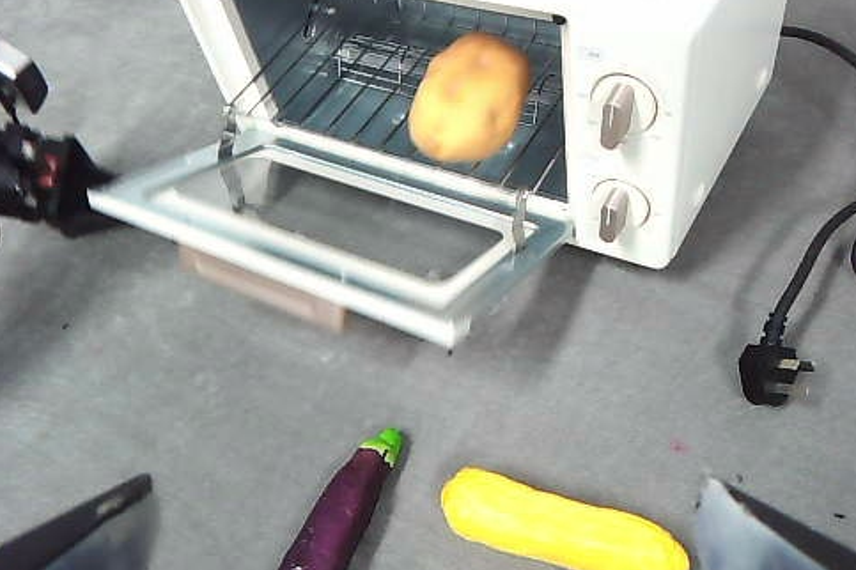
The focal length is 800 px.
breadth of the potato at (474, 94) - 6 cm.
the potato at (474, 94) depth estimate - 47 cm.
Euclidean the oven at (683, 23)–the potato at (474, 94) - 13 cm.
